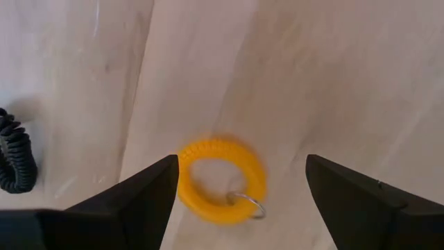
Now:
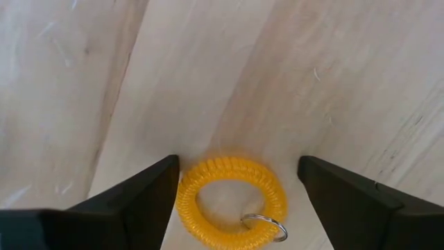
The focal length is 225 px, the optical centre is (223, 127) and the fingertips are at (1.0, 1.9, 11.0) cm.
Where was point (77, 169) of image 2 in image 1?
[108, 162]
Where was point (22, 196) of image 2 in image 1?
[69, 186]
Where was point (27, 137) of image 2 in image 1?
[71, 141]
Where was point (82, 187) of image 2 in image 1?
[113, 176]
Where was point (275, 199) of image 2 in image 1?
[257, 182]
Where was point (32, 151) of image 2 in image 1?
[75, 151]
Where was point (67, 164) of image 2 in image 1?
[101, 159]
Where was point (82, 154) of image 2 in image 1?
[111, 150]
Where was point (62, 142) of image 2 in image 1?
[95, 140]
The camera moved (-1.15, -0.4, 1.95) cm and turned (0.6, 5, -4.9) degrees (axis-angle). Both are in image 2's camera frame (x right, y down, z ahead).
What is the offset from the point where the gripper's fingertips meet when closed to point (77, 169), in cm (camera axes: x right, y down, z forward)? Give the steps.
Match in image 1: (108, 162)
Lens distortion: small
Corrected for the turn = (108, 162) rotated by (-0.6, -5, 4.9) degrees = (79, 155)
Parallax in y = 155 - 169 = -14 px
Pixels from centre = 155 - 127 = 28 px
Depth = (focal length * move down - pixels from centre * move ahead) / parallax = (225 * (-0.4) - 28 * 1.95) / (-14) = (-90 - 54.6) / (-14) = -144.6 / (-14) = 10.3 cm
Right of the camera = (x - centre x) * depth / focal length = (77 - 223) * 10.3 / 225 = -6.7 cm
Down from the camera = (y - centre y) * depth / focal length = (169 - 127) * 10.3 / 225 = 1.9 cm
From the fingertips = (right, down, depth) - fingertips = (-6.7, 1.9, 10.3) - (1.0, 1.9, 11.0) = (-7.7, 0.0, -0.7) cm
If I closed now, would that point be between the fingertips? no
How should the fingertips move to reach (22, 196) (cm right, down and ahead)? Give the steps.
Match in image 1: (69, 186)
Lens distortion: small
Corrected for the turn = (69, 186) rotated by (-0.6, -5, 4.9) degrees = (33, 177)
Parallax in y = 177 - 196 = -19 px
Pixels from centre = 177 - 127 = 50 px
Depth = (focal length * move down - pixels from centre * move ahead) / parallax = (225 * (-0.4) - 50 * 1.95) / (-19) = (-90 - 97.5) / (-19) = -187.5 / (-19) = 9.9 cm
Right of the camera ~ -9.0 cm
Down from the camera ~ 3.1 cm
From the fingertips = (right, down, depth) - fingertips = (-9.0, 3.1, 9.9) - (1.0, 1.9, 11.0) = (-10.0, 1.2, -1.1) cm
If I closed now, would that point be between the fingertips? no
